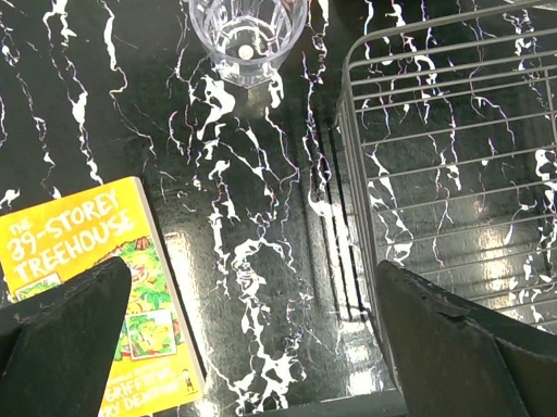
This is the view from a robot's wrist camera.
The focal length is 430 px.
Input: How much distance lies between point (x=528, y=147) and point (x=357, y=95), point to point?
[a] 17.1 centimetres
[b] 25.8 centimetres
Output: a
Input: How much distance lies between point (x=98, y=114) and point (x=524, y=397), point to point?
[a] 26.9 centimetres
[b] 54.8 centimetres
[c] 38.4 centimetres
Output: c
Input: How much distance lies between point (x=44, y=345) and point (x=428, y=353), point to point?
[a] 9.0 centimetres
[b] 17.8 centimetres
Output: a
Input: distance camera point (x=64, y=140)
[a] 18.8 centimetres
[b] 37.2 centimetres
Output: b
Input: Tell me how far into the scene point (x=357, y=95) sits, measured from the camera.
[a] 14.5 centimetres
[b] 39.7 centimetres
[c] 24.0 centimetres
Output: b
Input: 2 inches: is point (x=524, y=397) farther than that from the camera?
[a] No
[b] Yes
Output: b
